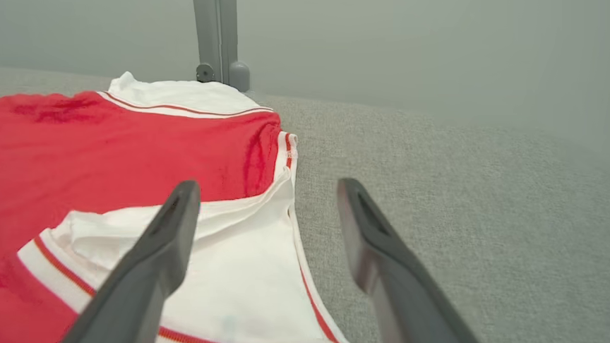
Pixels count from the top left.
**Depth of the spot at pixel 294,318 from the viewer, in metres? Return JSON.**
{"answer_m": 0.167}

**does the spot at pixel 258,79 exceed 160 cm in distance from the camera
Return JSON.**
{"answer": false}

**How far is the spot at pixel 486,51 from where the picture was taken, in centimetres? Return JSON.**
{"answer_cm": 61.0}

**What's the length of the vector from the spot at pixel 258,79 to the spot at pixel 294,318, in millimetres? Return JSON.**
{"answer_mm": 567}

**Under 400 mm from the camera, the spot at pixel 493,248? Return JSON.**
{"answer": true}

